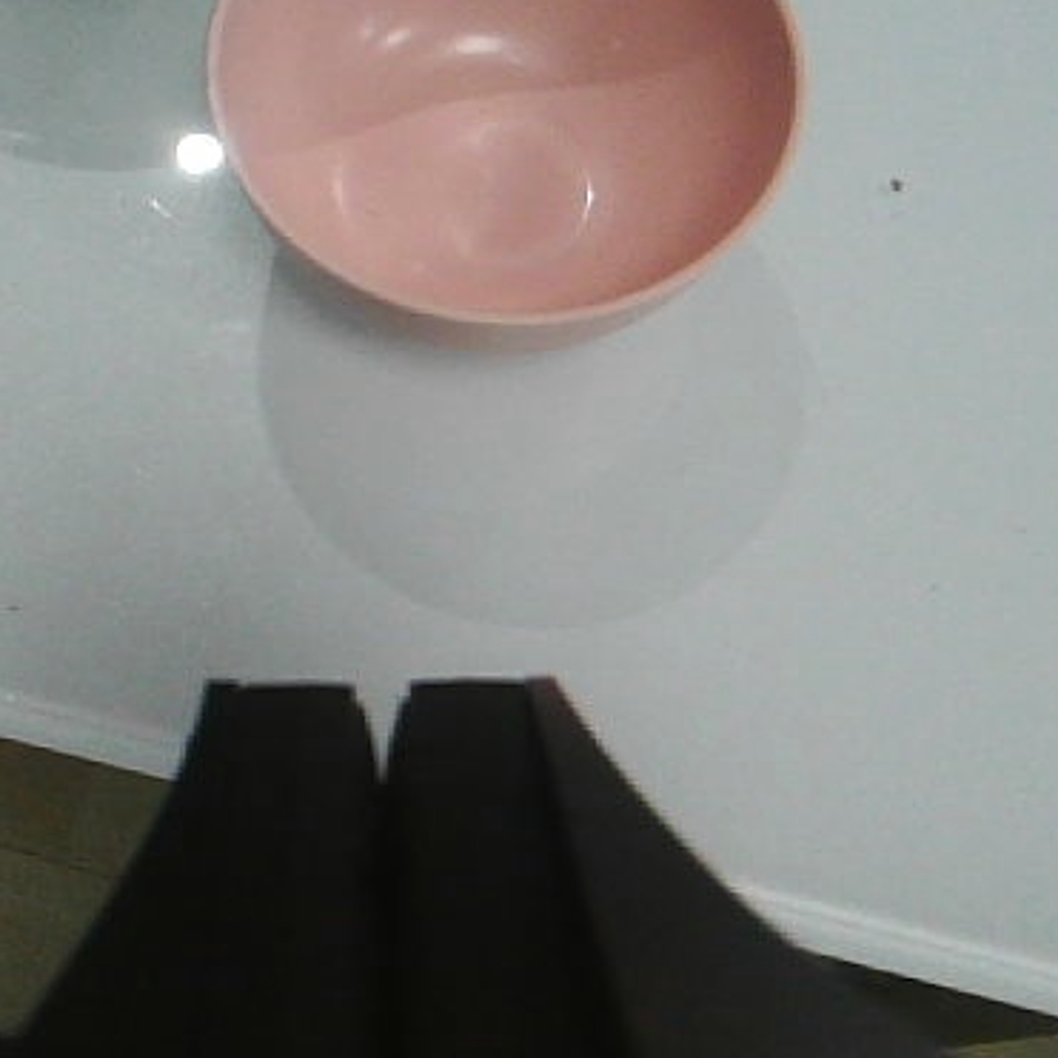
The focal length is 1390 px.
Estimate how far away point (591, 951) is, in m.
0.077
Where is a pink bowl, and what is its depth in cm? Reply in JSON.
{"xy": [500, 64], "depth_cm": 36.7}
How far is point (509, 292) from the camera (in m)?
0.348
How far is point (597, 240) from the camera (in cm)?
35.4
